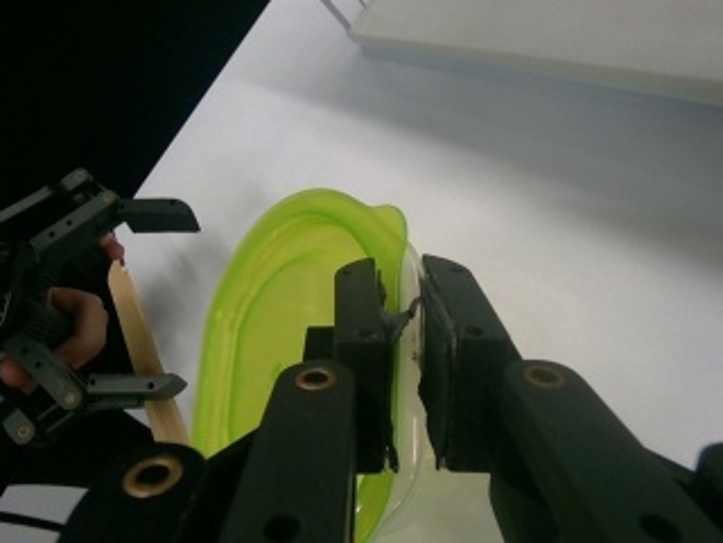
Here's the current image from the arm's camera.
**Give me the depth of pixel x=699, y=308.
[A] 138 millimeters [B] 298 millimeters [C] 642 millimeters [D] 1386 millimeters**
A

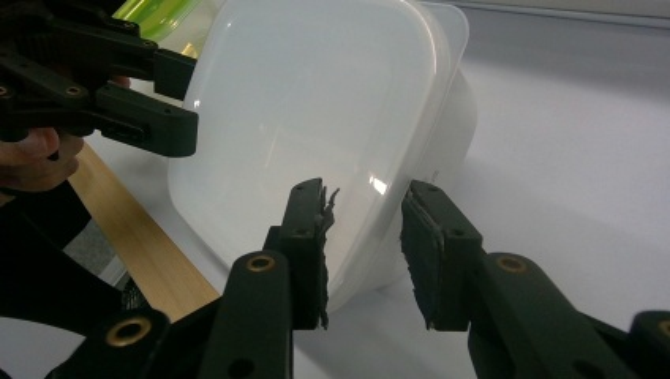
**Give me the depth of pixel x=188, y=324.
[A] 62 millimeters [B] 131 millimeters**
A

